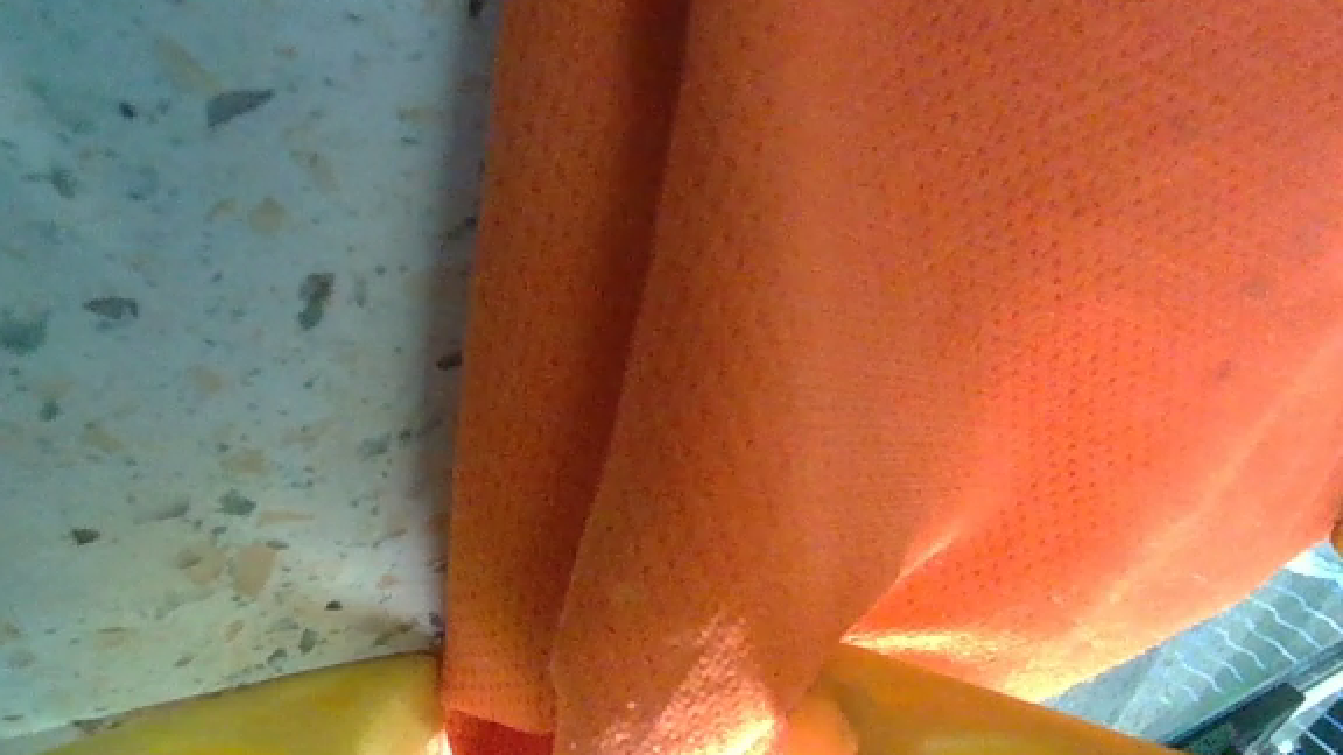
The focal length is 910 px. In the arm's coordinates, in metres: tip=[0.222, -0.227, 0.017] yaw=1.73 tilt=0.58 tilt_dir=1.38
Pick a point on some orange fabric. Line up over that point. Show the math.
Orange fabric: at (910, 280)
Going straight down, the gripper lands at: (609, 688)
Gap right in the picture ≈ 0.028 m
Gap up in the picture ≈ 0.041 m
Picture right, in the arm's axes = (cos(yaw), sin(yaw)) = (cos(1.73), sin(1.73)) = (-0.159, 0.987)
Picture up, in the arm's axes = (-sin(yaw), cos(yaw)) = (-0.987, -0.159)
Move = gap right × picture right + gap up × picture up = 0.028 × (-0.159, 0.987) + 0.041 × (-0.987, -0.159) = (-0.045, 0.021) m
New position = tip + move = (0.222, -0.227) + (-0.045, 0.021) = (0.177, -0.206) m
Length of the move = √((-0.045)² + 0.021²) = 0.050 m
Lined up to begin with (within 0.02 m)? 0.050 ≥ 0.02, so no
